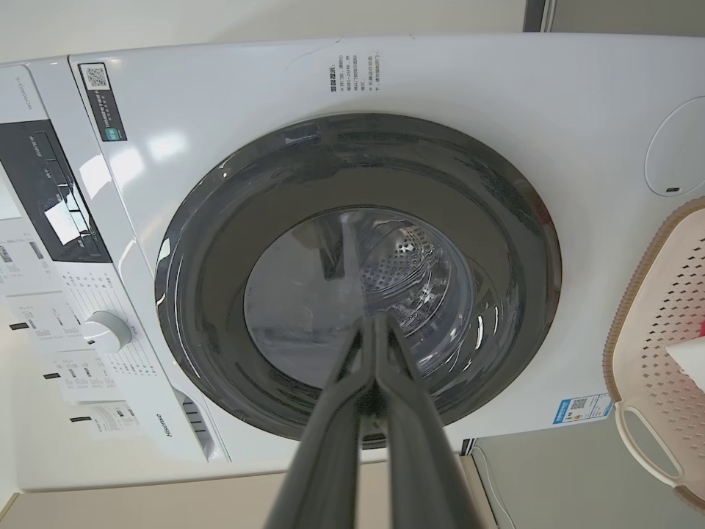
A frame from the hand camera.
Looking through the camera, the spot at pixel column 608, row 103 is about 34.4 cm away.
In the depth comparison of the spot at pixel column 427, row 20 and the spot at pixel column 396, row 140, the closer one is the spot at pixel column 396, row 140.
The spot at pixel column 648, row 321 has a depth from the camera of 42.2 cm.
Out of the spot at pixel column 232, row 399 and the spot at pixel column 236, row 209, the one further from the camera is the spot at pixel column 232, row 399.
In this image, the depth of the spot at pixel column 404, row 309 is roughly 51.7 cm.
